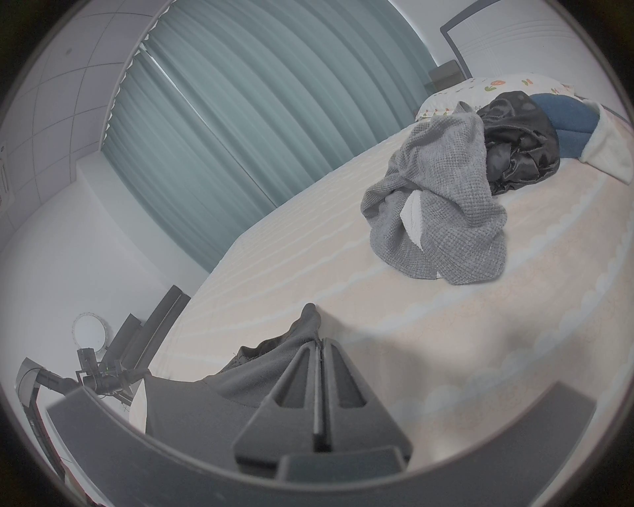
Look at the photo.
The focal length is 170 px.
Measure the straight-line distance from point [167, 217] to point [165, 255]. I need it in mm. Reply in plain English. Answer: roughly 513mm
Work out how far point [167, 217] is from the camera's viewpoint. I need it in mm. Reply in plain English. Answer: It's about 1692mm away.
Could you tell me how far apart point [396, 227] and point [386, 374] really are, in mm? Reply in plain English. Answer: 158mm or so.
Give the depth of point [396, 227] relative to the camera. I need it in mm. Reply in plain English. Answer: Looks like 197mm.
